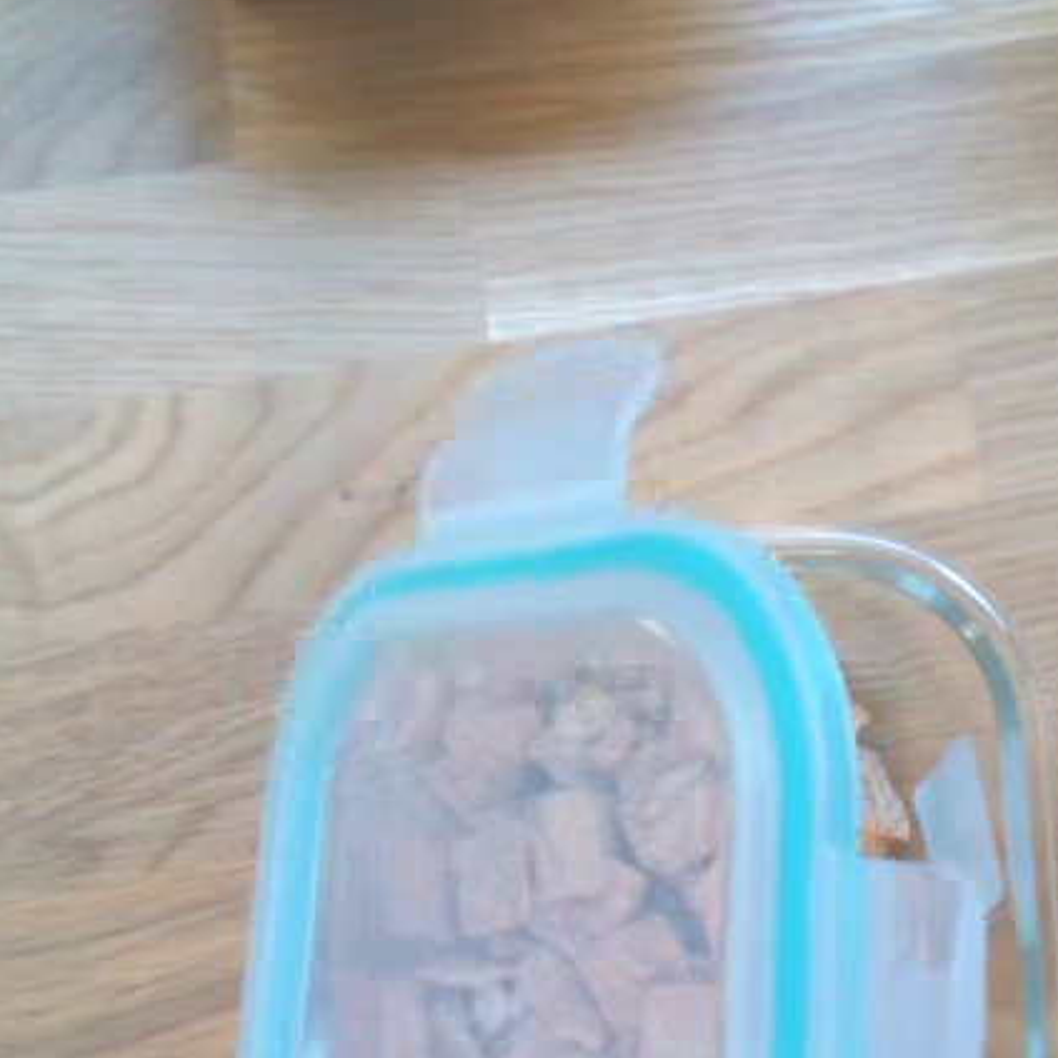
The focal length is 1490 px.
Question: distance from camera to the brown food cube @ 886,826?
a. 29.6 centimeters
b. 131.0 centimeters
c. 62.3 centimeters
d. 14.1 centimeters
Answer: a

